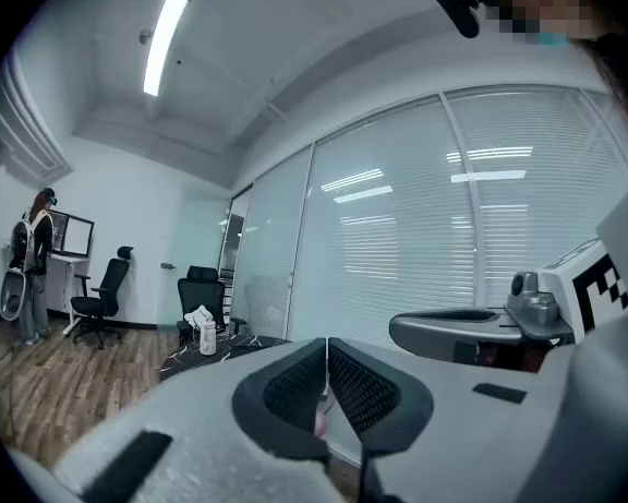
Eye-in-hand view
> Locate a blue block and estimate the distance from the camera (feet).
The camera can't see the blue block from here.
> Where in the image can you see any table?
210,359
